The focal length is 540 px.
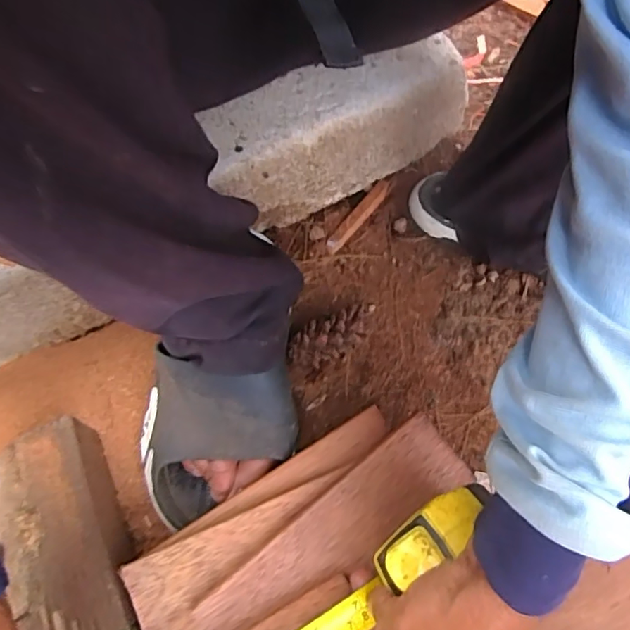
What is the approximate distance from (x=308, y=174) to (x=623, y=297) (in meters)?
0.338

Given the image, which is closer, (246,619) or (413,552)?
(413,552)

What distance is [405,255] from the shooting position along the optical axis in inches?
19.97

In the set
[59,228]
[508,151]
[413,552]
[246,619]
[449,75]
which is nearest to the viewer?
[59,228]

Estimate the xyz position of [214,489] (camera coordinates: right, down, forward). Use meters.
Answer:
(-0.067, 0.122, 0.391)

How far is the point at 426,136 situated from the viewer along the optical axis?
540 mm

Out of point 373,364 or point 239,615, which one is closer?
point 239,615

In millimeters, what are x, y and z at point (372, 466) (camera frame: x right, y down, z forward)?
(41, 102, 363)

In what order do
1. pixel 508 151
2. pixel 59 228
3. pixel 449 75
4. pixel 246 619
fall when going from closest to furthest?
pixel 59 228
pixel 246 619
pixel 508 151
pixel 449 75

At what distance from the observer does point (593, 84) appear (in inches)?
8.86

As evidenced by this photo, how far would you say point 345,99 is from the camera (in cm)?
46.9

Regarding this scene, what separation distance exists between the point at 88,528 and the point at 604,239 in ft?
1.145

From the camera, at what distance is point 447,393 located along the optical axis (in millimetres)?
428

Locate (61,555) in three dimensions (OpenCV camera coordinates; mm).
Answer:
(-154, 150, 365)

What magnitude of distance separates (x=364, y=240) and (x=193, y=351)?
20.3 cm

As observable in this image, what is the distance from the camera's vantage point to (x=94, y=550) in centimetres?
36.2

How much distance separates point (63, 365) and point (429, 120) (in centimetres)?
38.9

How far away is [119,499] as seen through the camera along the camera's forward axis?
1.386 feet

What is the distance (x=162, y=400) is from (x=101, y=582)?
0.122 m

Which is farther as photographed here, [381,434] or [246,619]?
[381,434]

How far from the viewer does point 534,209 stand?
0.425 m

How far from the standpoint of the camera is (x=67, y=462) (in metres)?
0.397

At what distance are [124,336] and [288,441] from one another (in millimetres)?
178
